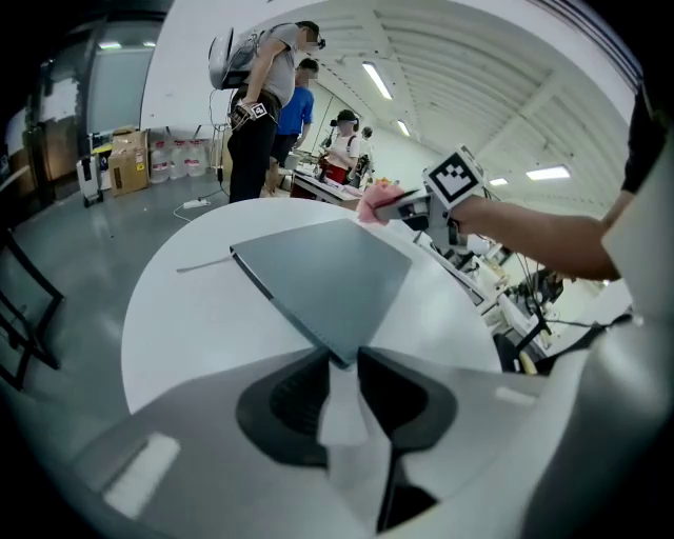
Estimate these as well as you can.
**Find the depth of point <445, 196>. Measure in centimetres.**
I'd say 18.5 cm.

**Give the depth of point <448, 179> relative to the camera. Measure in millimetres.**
It's about 171 mm away.

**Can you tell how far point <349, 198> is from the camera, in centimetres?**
Point <349, 198> sits about 132.4 cm away.

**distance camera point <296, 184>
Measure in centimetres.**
Around 142.7 cm.

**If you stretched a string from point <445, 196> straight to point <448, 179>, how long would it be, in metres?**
My estimate is 0.023 m.

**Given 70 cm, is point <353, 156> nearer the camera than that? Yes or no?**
No.

